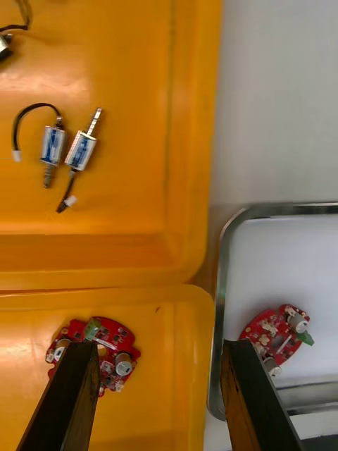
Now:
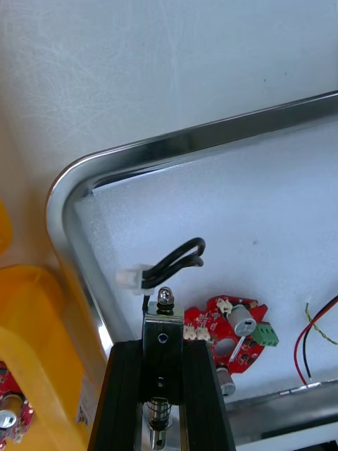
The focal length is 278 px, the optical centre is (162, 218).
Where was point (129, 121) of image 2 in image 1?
[268, 186]
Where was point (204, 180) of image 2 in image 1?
[297, 229]
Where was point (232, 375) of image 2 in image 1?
[272, 366]
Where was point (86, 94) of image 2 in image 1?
[251, 165]
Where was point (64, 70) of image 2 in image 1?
[244, 149]
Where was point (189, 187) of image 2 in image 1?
[287, 231]
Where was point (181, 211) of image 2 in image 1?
[279, 245]
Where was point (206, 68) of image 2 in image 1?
[316, 167]
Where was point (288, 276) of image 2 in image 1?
[325, 300]
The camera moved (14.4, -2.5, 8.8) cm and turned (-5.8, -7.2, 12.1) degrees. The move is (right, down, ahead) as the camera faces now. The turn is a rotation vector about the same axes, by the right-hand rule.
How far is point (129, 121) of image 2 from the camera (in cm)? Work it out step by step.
Same point in image 1: (268, 186)
Lens distortion: small
With the camera's turn undone = (268, 186) rotated by (5.8, 7.2, -12.1) degrees = (300, 127)
Shift in x = 300 - 129 = 171 px
Pixels from centre = 300 - 162 = 138 px
Depth = (focal length · move right - pixels from centre · move ahead) / shift = (278 · 14.4 - 138 · 8.8) / 171 = (4003.2 - 1214.4) / 171 = 2788.8 / 171 = 16.3 cm
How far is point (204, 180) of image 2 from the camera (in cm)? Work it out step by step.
Same point in image 1: (297, 229)
Lens distortion: small
With the camera's turn undone = (297, 229) rotated by (5.8, 7.2, -12.1) degrees = (340, 166)
Shift in x = 340 - 204 = 136 px
Pixels from centre = 340 - 162 = 178 px
Depth = (focal length · move right - pixels from centre · move ahead) / shift = (278 · 14.4 - 178 · 8.8) / 136 = (4003.2 - 1566.4) / 136 = 2436.8 / 136 = 17.9 cm
